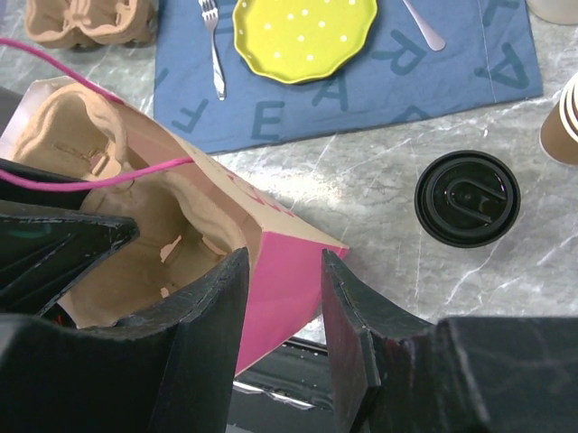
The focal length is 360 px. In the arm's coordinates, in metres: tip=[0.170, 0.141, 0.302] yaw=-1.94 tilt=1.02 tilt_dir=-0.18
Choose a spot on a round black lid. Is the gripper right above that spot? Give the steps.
Round black lid: at (466, 191)
Where the gripper would land: (367, 256)
Error right in the picture ≈ 0.100 m
Error up in the picture ≈ 0.058 m
Picture right, in the arm's axes = (cos(yaw), sin(yaw)) = (cos(-1.94), sin(-1.94)) = (-0.361, -0.933)
Picture up, in the arm's axes = (-sin(yaw), cos(yaw)) = (0.933, -0.361)
Move = error right × picture right + error up × picture up = 0.100 × (-0.361, -0.933) + 0.058 × (0.933, -0.361) = (0.018, -0.114) m
Target = tip + move = (0.170, 0.141) + (0.018, -0.114) = (0.188, 0.027) m
Distance to move = √(0.018² + (-0.114)²) = 0.115 m
Lined up (within 0.02 m)? 0.115 ≥ 0.02, so no
